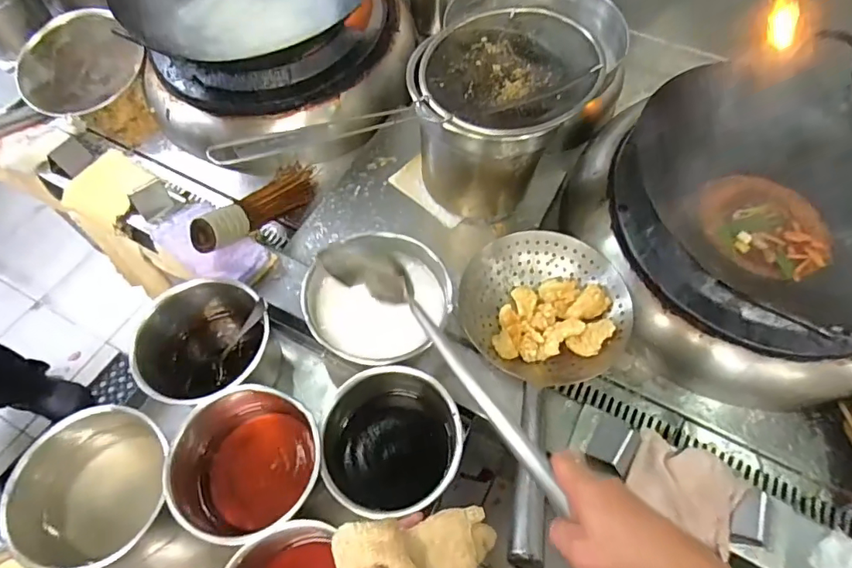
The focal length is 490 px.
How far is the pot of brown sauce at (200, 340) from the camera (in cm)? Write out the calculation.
Opposite edges: (129, 352), (281, 353)
Actual size ≈ 19.4 cm
Size in pixels = √((281 − 129)² + (353 − 352)²) = 152 px
Distance = focal length × actual size ÷ size in pixels = 490 × 19.4 ÷ 152 = 62.5 cm
